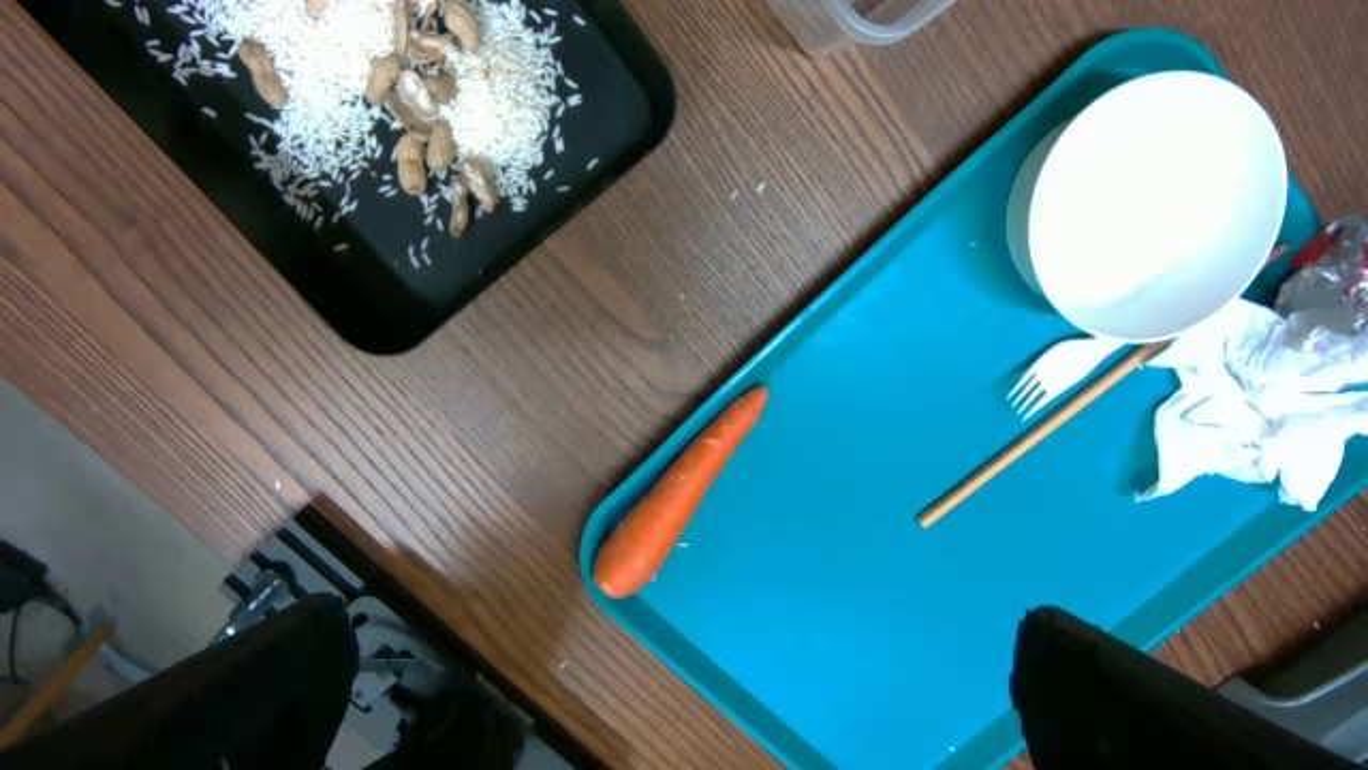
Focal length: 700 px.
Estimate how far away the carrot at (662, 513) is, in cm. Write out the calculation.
Real size: about 13.4 cm
Edge pixels: (605, 591), (759, 385)
Size in pixels = sqrt((759 - 605)^2 + (591 - 385)^2) = 257 px
Distance from the camera = focal length * real size / size in pixels = 700 * 13.4 / 257 = 36.5 cm
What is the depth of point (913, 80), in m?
0.334
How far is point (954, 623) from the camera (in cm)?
41.4
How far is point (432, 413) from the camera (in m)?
0.360
